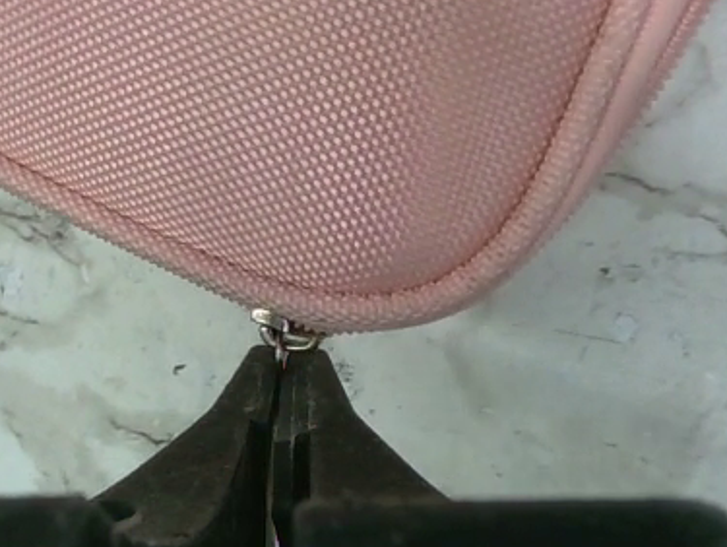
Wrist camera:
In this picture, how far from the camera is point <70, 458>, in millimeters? 256 mm or so.
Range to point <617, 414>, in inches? Close to 8.1 in.
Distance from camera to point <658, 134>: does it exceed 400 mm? no
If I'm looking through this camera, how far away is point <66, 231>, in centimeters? Depth: 23.8 cm.
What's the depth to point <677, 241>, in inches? Maybe 7.6 in.
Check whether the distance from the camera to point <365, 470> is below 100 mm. yes
